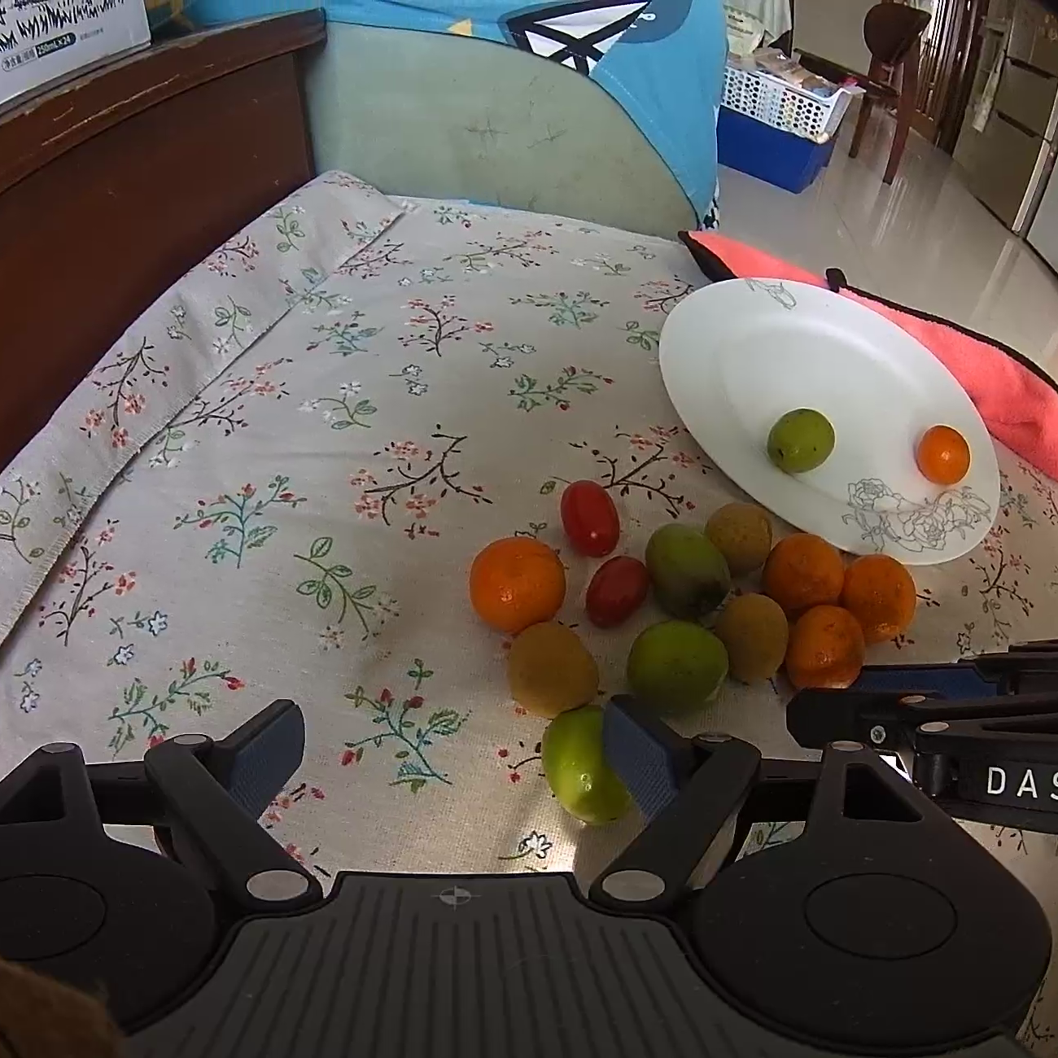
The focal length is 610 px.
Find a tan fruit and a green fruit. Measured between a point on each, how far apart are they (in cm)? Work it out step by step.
Tan fruit: at (553, 677), depth ~ 17.6 cm
Green fruit: at (589, 791), depth ~ 15.7 cm
Gap in the image plane ~ 3.0 cm
Depth gap = 17.6 - 15.7 = 1.9 cm
Straight-line distance = sqrt(gap in the image plane**2 + depth gap**2) = sqrt(3.0**2 + 1.9**2) = 3.6 cm
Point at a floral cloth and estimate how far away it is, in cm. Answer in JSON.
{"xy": [260, 504], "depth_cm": 24.1}
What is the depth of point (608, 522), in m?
0.215
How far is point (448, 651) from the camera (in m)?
0.204
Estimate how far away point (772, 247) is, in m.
1.067
